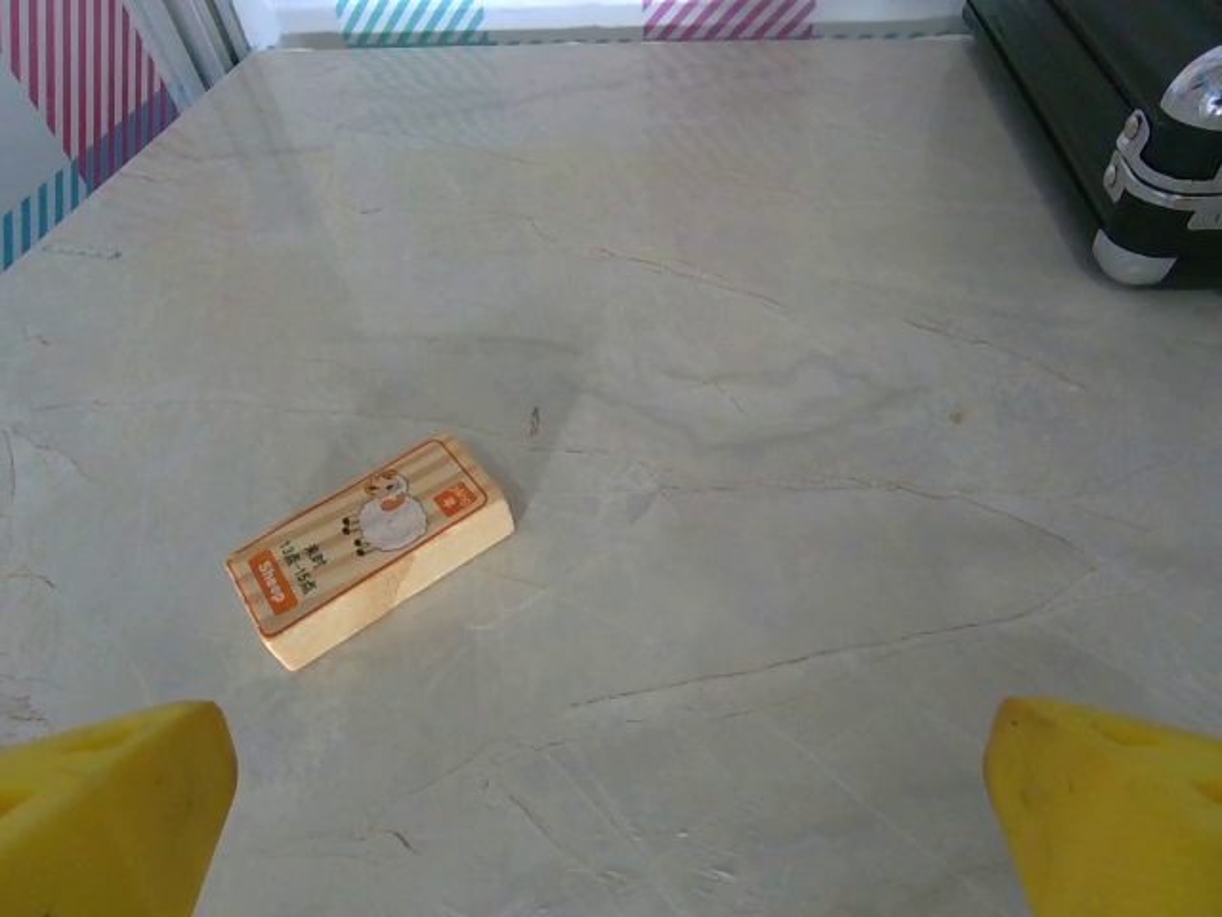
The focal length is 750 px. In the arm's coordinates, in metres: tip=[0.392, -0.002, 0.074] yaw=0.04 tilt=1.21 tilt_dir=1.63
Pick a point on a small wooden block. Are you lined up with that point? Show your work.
Small wooden block: at (373, 545)
Going straight down, the gripper lands at: (622, 870)
Error right in the image ≈ -0.054 m
Error up in the image ≈ 0.062 m
Image right, in the arm's axes = (cos(yaw), sin(yaw)) = (cos(0.04), sin(0.04)) = (0.999, 0.040)
Image up, in the arm's axes = (-sin(yaw), cos(yaw)) = (-0.040, 0.999)
Move = error right × image right + error up × image up = -0.054 × (0.999, 0.040) + 0.062 × (-0.040, 0.999) = (-0.056, 0.060) m
New position = tip + move = (0.392, -0.002) + (-0.056, 0.060) = (0.336, 0.058) m
Distance to move = √((-0.056)² + 0.060²) = 0.082 m
Lined up (within 0.02 m)? 0.082 ≥ 0.02, so no
